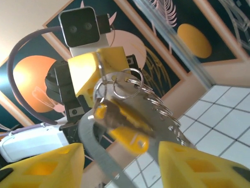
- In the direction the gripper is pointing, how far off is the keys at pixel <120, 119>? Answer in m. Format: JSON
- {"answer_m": 0.026}
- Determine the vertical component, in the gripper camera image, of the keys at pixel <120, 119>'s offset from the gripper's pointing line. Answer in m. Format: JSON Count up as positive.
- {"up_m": 0.002}
